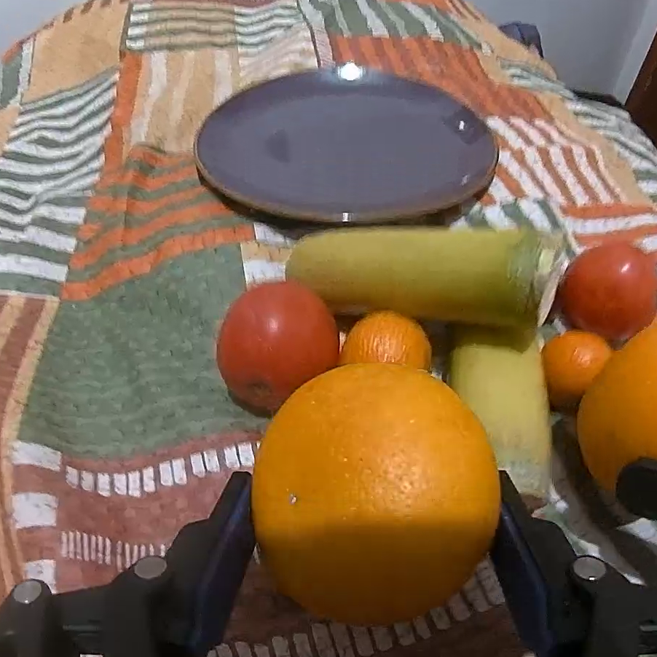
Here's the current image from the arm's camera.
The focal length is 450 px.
- the big orange width (real): 5.5cm
- the bare purple plate vs the patchwork cover farther: the bare purple plate
- the big orange range from camera: 8.5cm
